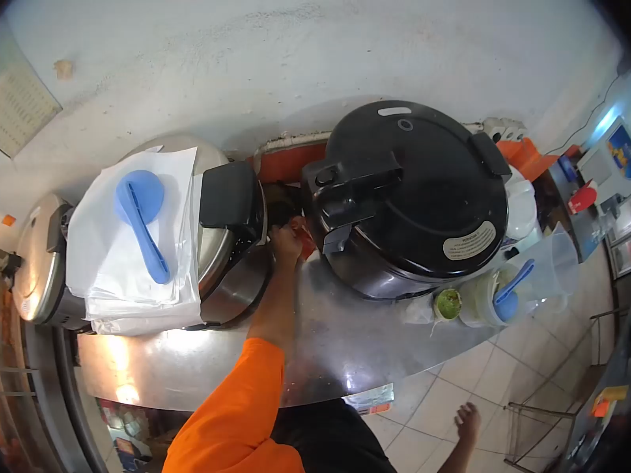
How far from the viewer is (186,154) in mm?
364

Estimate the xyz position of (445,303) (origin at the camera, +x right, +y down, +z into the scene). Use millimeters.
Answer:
(379, 194, 615)

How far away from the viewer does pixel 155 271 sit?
279 mm

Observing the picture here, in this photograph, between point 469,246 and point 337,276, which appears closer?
point 469,246

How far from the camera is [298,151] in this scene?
0.708m

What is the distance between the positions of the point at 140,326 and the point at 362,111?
53.7 cm

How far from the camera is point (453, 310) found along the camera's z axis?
0.596m

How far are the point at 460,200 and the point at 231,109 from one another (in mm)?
486

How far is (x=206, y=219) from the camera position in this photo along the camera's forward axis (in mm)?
329

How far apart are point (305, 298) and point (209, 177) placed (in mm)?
426

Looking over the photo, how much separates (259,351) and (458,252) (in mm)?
334

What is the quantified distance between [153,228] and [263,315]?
0.249 m

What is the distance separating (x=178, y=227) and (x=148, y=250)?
0.062 metres

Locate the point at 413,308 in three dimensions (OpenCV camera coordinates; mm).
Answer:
(268, 194, 602)

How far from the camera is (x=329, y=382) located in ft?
1.851

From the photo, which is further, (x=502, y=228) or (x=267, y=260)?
(x=267, y=260)

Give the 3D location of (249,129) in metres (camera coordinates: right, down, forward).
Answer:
(-0.152, -0.252, 0.515)

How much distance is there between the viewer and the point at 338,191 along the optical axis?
1.088ft

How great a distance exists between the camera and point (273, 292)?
18.99 inches

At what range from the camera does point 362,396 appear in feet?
3.667
